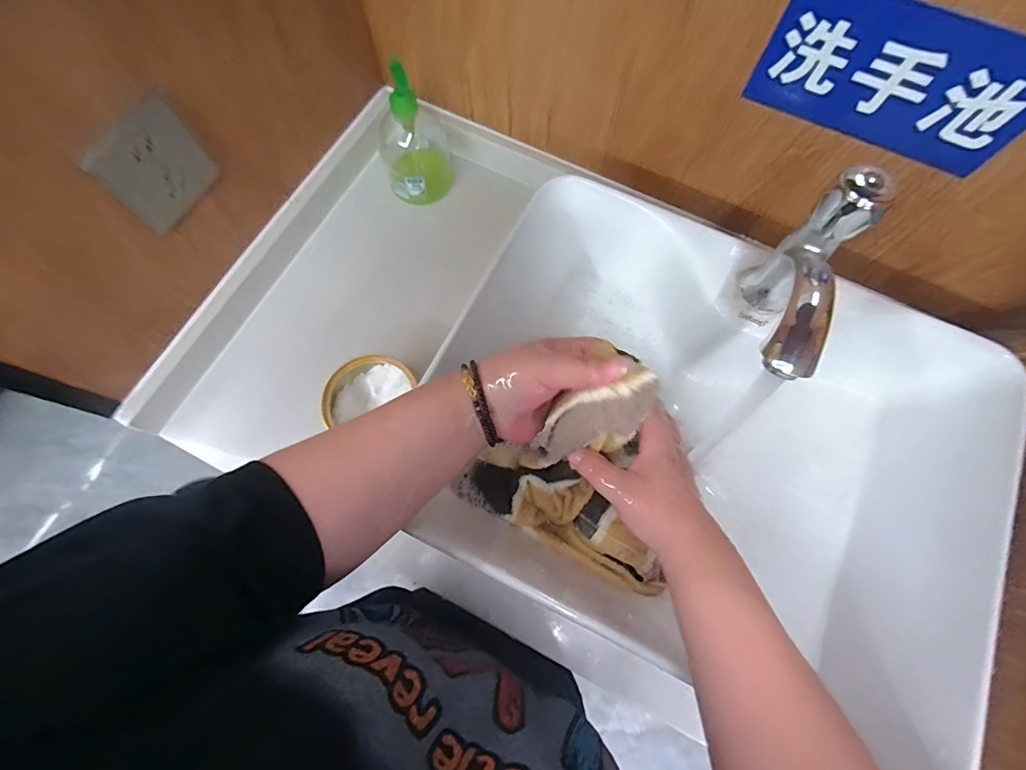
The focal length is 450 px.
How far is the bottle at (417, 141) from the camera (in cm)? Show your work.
Edges: (389, 60), (432, 203)
True span ≈ 18.1 cm
Span in the image = sqrt((432 - 389)^2 + (203 - 60)^2) = 149 px
Depth = focal length * true span / span in the image = 450 * 18.1 / 149 = 54.7 cm
